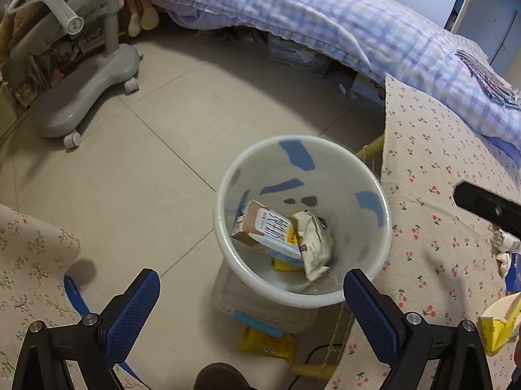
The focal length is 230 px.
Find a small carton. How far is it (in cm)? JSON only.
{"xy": [260, 228], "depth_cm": 28.1}
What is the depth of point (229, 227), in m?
0.24
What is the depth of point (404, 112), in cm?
30.1
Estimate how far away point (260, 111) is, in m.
0.69
